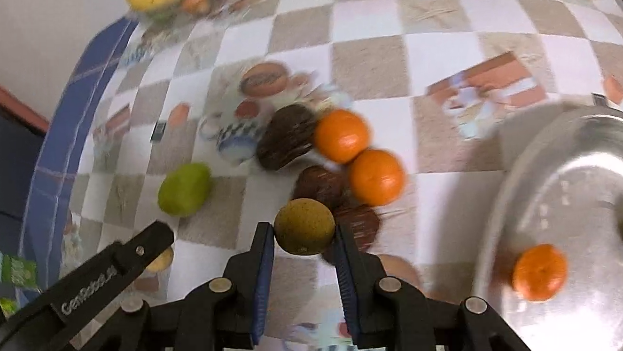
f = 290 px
To bring the green fruit at pixel (185, 189) to the brown speckled fruit at pixel (305, 225), is the motion to the right or to the left in the image?
Options: left | right
Answer: right
Imagine someone sliding the orange at pixel (376, 171) over to the green fruit at pixel (185, 189). Right or left, in the image?
Options: left | right
Answer: left
What depth direction, closer to the camera or farther from it, takes the green fruit at pixel (185, 189) to the brown speckled fruit at pixel (305, 225)?
Options: farther | closer
Answer: closer
which way does the orange at pixel (376, 171) move in the image to get to the brown speckled fruit at pixel (305, 225), up or down?
Options: up | down
Answer: down
